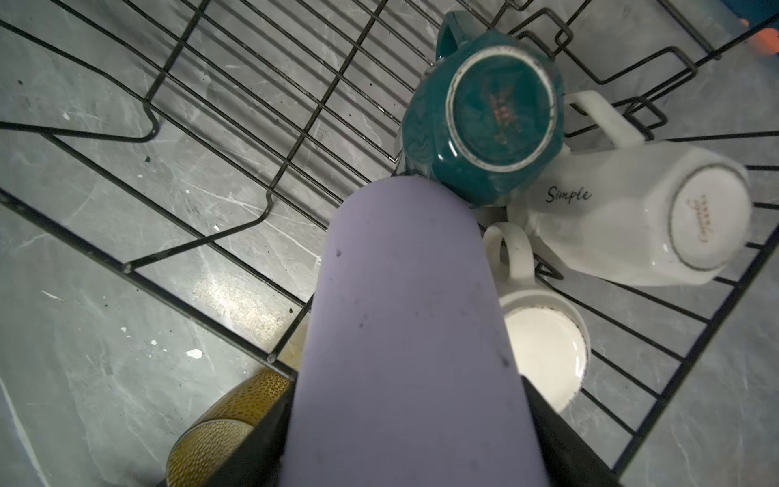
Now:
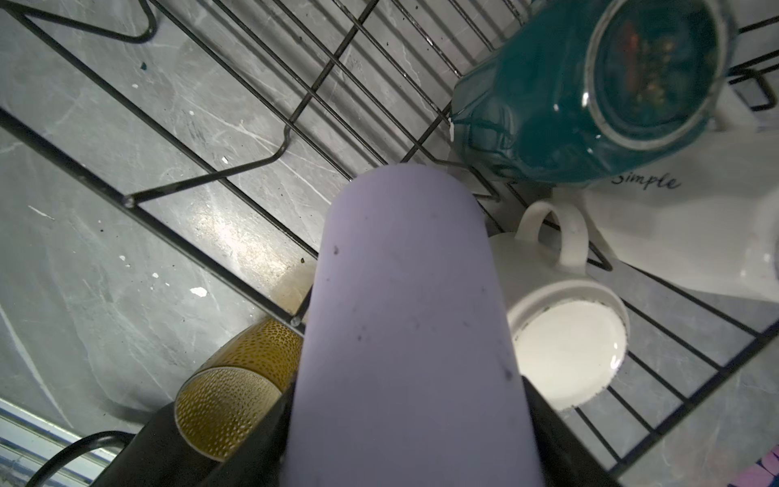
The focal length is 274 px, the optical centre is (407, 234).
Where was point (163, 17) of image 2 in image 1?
[164, 120]
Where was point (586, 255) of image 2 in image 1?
[533, 267]
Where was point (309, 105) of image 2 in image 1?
[287, 171]
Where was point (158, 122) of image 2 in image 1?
[158, 203]
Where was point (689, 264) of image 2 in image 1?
[616, 262]
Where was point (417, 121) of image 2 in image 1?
[382, 172]
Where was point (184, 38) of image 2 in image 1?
[181, 133]
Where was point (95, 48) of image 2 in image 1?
[108, 151]
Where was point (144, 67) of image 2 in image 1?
[148, 160]
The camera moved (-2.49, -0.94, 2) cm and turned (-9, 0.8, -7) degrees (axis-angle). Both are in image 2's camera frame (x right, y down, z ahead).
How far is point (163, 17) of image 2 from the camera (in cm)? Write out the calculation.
Match in image 1: (164, 120)
Lens distortion: small, but non-square pixels can throw off triangulation
Depth by eye ≈ 18.8 cm
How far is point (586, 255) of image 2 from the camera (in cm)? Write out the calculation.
Match in image 1: (533, 267)
Lens distortion: small
Corrected for the turn = (533, 267) rotated by (9, -0.8, 7) degrees = (525, 238)
Parallax in x = 525 - 586 = -61 px
Pixels from centre = 525 - 407 = 118 px
Depth = (focal length * move right - pixels from centre * move ahead) / parallax = (274 * (-2.49) - 118 * 2) / (-61) = (-682.26 - 236) / (-61) = -918.26 / (-61) = 15.1 cm
